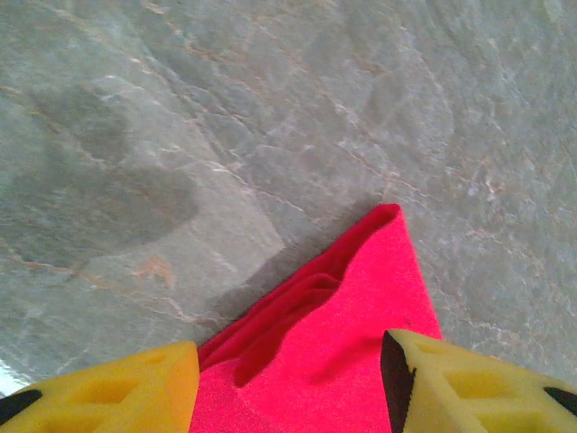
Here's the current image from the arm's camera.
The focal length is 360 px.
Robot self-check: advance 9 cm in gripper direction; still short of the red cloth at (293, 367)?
No.
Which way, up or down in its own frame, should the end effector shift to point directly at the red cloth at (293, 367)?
Down.
